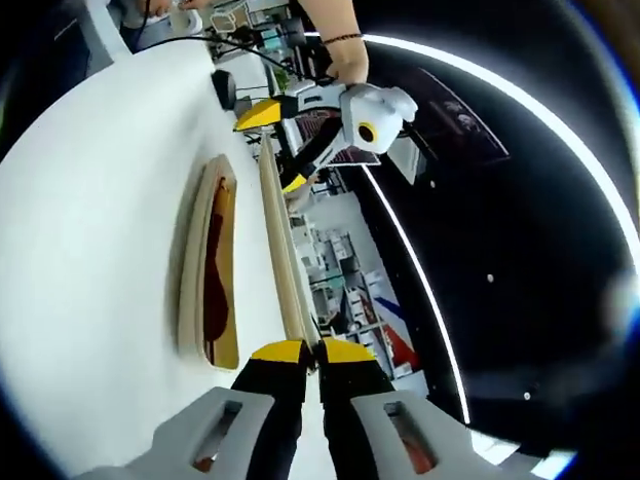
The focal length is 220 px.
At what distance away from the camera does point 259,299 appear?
1.032ft

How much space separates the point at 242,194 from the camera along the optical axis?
376 mm

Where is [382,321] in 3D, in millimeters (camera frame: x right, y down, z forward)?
(1450, 1866, 4610)

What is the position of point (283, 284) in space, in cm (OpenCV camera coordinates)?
(-2.2, 2.7, 12.8)

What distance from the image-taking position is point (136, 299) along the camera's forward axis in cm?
8.7

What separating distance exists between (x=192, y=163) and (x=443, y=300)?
12.795ft

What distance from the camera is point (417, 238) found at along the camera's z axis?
375.6 cm

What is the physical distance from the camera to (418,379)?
379.9 centimetres

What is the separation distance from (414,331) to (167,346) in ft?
17.37

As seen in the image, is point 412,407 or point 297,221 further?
point 297,221

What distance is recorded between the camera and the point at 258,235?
419 millimetres

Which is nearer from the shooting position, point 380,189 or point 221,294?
point 221,294

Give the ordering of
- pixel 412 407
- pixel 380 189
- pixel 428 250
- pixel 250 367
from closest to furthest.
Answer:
pixel 412 407
pixel 250 367
pixel 428 250
pixel 380 189

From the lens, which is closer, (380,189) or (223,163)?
(223,163)

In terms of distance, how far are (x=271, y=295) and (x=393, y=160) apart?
358.0 cm

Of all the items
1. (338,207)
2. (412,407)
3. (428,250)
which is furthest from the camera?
(338,207)

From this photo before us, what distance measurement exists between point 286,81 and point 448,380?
234.42 inches

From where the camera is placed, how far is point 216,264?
174 mm

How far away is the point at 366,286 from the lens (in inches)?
198.80

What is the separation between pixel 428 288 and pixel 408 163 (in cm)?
210.9

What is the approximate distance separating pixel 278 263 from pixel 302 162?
0.568 feet

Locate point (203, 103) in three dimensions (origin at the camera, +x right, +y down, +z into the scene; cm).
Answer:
(-17.4, -20.8, 24.6)

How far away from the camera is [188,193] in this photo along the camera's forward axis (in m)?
0.18
